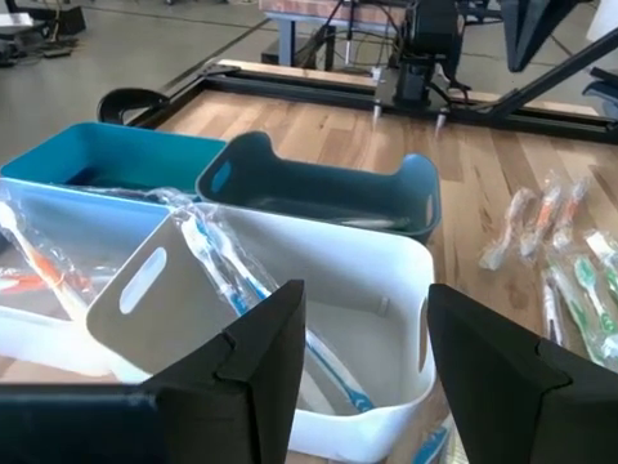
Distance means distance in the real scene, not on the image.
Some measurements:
Q1. Measure the spot at pixel x=22, y=337 to the spot at pixel x=79, y=224, straight line. Answer in a sentence.
A1. The direct distance between the spot at pixel x=22, y=337 and the spot at pixel x=79, y=224 works out to 12.1 cm.

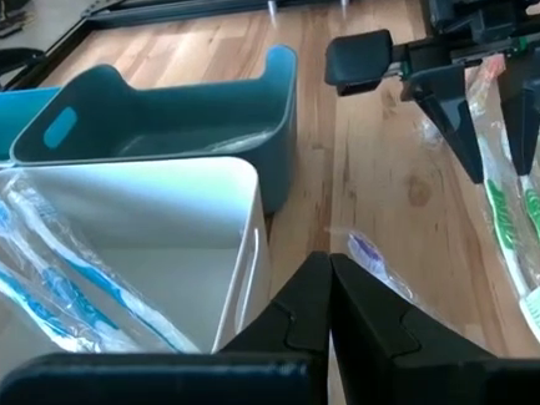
Q2. Measure the spot at pixel x=25, y=272 to the spot at pixel x=515, y=273, straight line. Answer in a sentence.
A2. The direct distance between the spot at pixel x=25, y=272 and the spot at pixel x=515, y=273 works out to 29.3 cm.

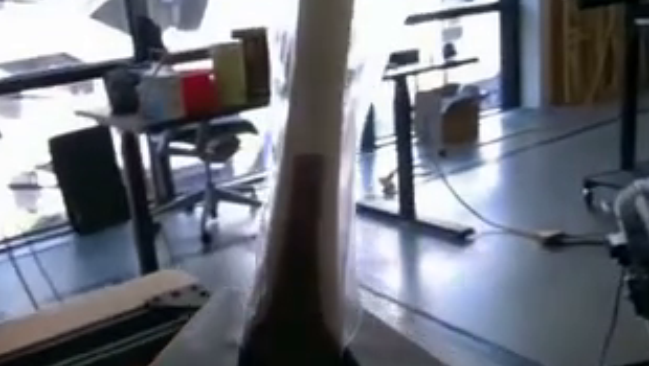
Q3. Measure the spot at pixel x=42, y=337 to the spot at pixel x=302, y=199, straight line. Answer in a sentence.
A3. The direct distance between the spot at pixel x=42, y=337 and the spot at pixel x=302, y=199 works out to 56.5 cm.

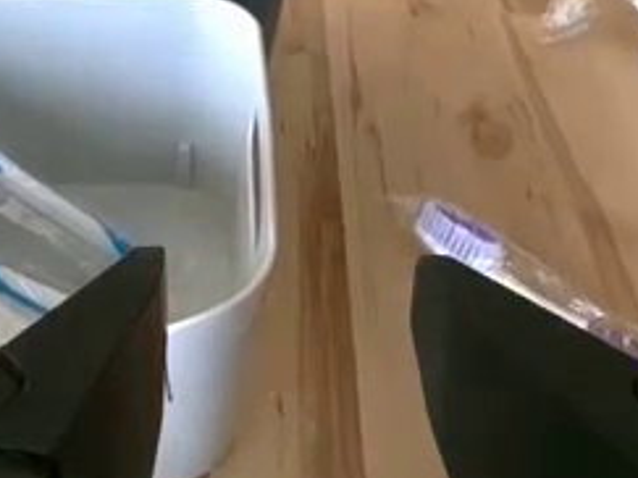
Q4. Measure the spot at pixel x=316, y=434 to the spot at pixel x=166, y=6, straight line. Answer in a sentence.
A4. The direct distance between the spot at pixel x=316, y=434 and the spot at pixel x=166, y=6 works out to 13.9 cm.

